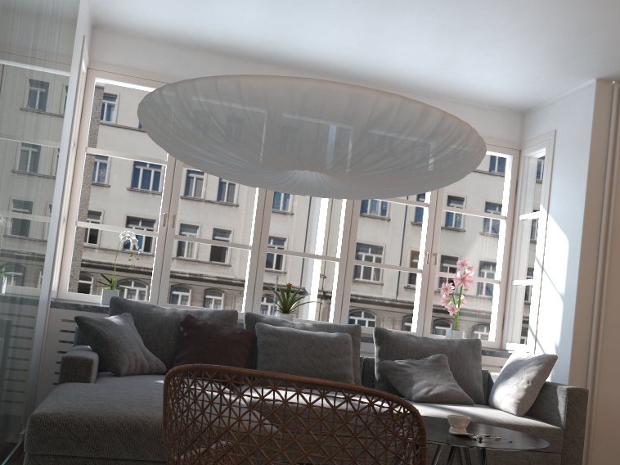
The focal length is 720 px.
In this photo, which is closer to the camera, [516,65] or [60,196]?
[60,196]

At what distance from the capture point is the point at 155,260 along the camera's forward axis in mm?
5219

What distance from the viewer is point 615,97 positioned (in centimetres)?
515

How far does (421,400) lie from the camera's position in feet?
14.5

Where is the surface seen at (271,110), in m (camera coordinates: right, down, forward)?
(-0.13, -0.41, 2.49)

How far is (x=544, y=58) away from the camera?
16.2ft

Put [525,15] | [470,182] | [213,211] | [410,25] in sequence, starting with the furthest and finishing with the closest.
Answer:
[213,211], [470,182], [410,25], [525,15]

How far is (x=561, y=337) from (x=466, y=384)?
771mm

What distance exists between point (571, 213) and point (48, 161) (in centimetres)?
352

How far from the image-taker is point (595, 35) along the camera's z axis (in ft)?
14.8

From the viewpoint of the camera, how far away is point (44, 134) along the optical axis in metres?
3.53

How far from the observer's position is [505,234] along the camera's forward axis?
19.5 ft

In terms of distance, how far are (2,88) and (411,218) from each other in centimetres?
5404

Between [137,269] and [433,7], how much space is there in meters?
58.1

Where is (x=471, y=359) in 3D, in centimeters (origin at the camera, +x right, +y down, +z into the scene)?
(114, 90, 505)

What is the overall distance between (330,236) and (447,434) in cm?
5395

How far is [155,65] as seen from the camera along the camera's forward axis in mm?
5369

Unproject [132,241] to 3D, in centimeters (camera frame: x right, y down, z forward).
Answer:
(-123, 6, 506)

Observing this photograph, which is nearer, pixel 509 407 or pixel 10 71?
pixel 10 71

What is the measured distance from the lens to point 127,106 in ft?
203

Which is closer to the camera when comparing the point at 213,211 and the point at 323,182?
the point at 323,182

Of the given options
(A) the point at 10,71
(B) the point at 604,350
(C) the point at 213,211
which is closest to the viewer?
(A) the point at 10,71

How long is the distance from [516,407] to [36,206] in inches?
117
